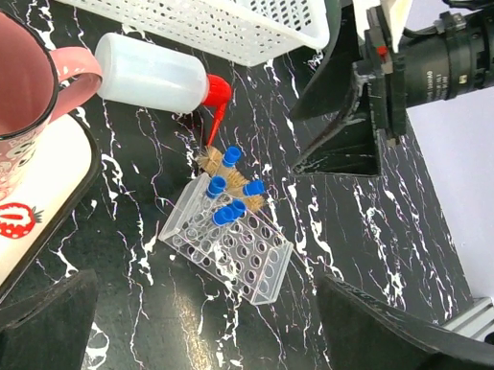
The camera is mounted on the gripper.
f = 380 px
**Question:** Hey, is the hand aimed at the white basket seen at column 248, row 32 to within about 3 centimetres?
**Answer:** No.

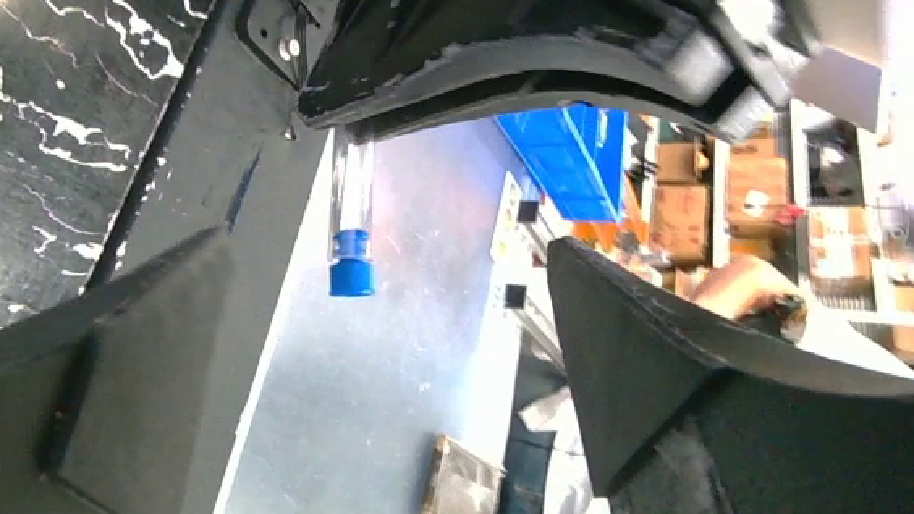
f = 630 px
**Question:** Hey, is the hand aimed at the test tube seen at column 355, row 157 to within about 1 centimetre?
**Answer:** No.

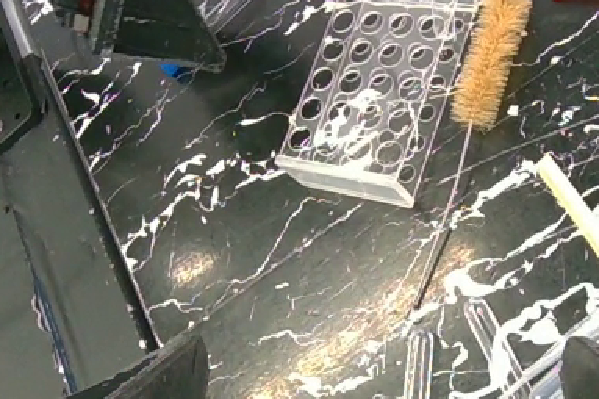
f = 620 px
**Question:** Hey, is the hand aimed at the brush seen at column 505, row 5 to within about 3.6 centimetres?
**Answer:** No.

